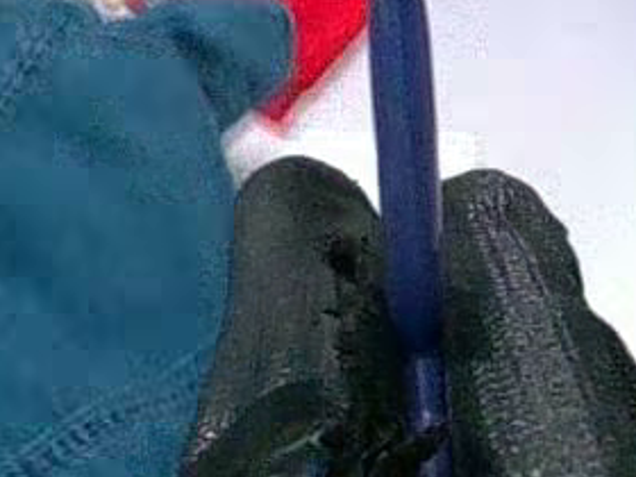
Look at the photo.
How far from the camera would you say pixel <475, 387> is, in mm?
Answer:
Pixel <475, 387> sits about 66 mm away.
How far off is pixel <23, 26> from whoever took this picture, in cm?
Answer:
That's 30.9 cm.
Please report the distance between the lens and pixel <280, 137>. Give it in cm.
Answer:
Estimated at 49.4 cm.
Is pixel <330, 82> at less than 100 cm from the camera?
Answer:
yes
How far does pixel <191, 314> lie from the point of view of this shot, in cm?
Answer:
Close to 25.6 cm.
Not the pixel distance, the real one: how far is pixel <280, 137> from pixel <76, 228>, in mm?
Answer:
~240 mm
